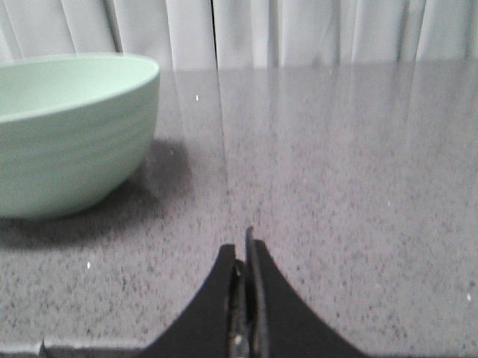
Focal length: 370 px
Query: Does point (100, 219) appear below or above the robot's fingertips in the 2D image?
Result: Above.
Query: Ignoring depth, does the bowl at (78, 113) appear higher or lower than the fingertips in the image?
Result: Higher.
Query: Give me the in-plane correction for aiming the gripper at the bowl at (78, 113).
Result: Left by 9.7 cm and up by 2.5 cm.
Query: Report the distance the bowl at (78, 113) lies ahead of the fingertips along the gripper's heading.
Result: Roughly 11.8 cm.
